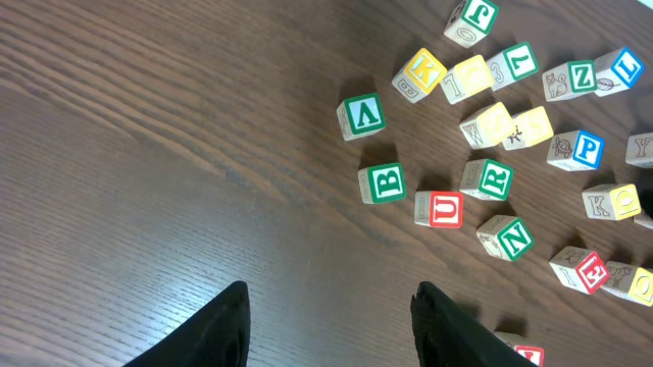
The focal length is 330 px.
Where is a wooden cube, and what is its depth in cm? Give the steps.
Pixel: (576, 264)
Endpoints: (564, 285), (596, 253)
Apparent span = √((596 - 564)² + (285 - 253)²) = 45 px
Actual span ≈ 4.3 cm
Depth = focal length · actual span / apparent span = 330 · 4.3 / 45 = 31.5 cm
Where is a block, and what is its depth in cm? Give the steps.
Pixel: (576, 146)
Endpoints: (571, 170), (581, 131)
Apparent span = √((581 - 571)² + (170 - 131)²) = 40 px
Actual span ≈ 3.9 cm
Depth = focal length · actual span / apparent span = 330 · 3.9 / 40 = 32.2 cm
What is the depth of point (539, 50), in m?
0.34
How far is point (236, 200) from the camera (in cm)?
28.0
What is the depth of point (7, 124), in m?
0.25
